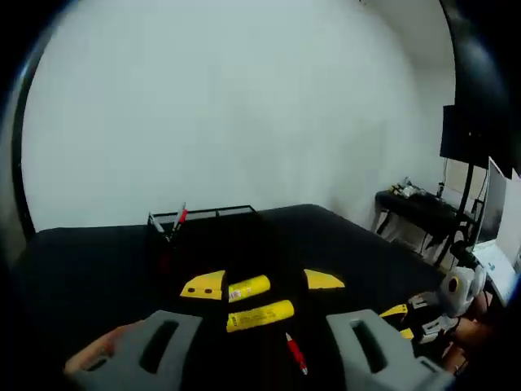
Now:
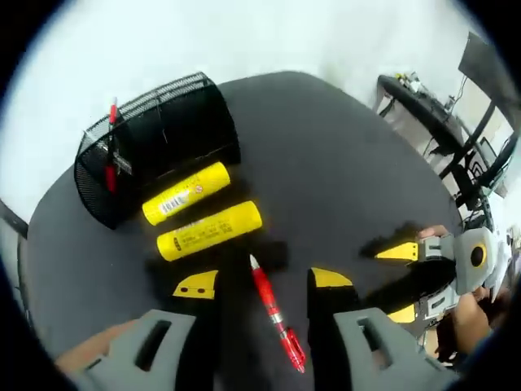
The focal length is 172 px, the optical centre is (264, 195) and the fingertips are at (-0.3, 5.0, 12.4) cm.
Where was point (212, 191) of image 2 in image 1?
[258, 292]
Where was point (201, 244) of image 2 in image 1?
[252, 323]
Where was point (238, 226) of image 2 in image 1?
[278, 314]
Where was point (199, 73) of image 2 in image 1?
[247, 206]
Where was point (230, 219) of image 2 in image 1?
[274, 309]
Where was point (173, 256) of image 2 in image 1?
[231, 329]
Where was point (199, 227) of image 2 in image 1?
[252, 313]
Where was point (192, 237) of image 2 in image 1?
[247, 318]
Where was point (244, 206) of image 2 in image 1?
[283, 302]
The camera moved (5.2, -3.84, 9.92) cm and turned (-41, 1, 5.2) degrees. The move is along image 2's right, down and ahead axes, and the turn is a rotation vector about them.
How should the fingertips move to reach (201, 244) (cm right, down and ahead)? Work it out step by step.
Same point in image 1: (252, 323)
Lens distortion: too large to triangulate
Estimated depth ≈ 15.6 cm
Right of the camera ≈ -6.2 cm
Down from the camera ≈ 4.9 cm
Offset = (right, down, depth) − fingertips = (-6.2, 4.9, 15.6) − (-0.3, 5.0, 12.4) = (-5.9, -0.1, 3.2) cm
Between the fingers? no
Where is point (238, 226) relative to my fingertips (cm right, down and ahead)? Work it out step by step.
Same point in image 1: (278, 314)
Lens distortion: too large to triangulate
Estimated depth ≈ 16.6 cm
Right of the camera = (x − centre x) × depth / focal length = (238 − 264) × 16.6 / 172 = -2.5 cm
Down from the camera = (y − centre y) × depth / focal length = (226 − 195) × 16.6 / 172 = 3.0 cm
Offset = (right, down, depth) − fingertips = (-2.5, 3.0, 16.6) − (-0.3, 5.0, 12.4) = (-2.2, -2.0, 4.2) cm
Between the fingers? no
